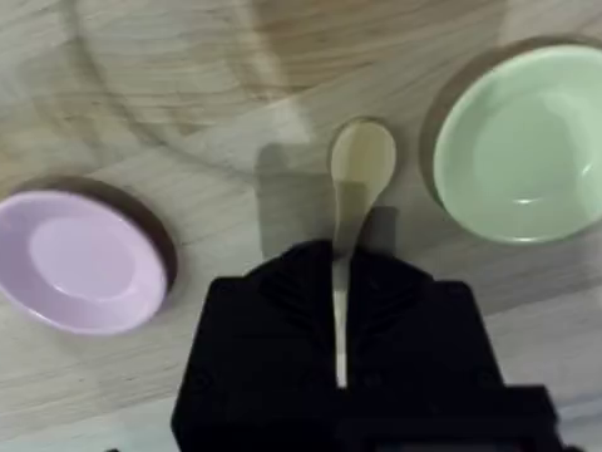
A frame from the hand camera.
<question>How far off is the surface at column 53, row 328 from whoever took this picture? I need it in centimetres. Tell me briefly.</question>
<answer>The estimated depth of the surface at column 53, row 328 from the camera is 24.8cm.</answer>
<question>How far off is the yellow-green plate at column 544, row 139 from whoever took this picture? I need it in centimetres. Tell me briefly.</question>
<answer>The estimated depth of the yellow-green plate at column 544, row 139 from the camera is 16.4cm.</answer>
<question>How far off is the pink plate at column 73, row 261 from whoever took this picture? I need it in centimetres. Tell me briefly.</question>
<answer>The estimated depth of the pink plate at column 73, row 261 from the camera is 21.6cm.</answer>
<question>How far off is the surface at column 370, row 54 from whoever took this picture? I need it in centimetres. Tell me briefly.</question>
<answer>The estimated depth of the surface at column 370, row 54 from the camera is 15.9cm.</answer>
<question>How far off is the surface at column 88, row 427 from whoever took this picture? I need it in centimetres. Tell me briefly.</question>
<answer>The estimated depth of the surface at column 88, row 427 from the camera is 29.5cm.</answer>
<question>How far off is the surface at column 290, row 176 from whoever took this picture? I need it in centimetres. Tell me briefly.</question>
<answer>The estimated depth of the surface at column 290, row 176 from the camera is 18.8cm.</answer>
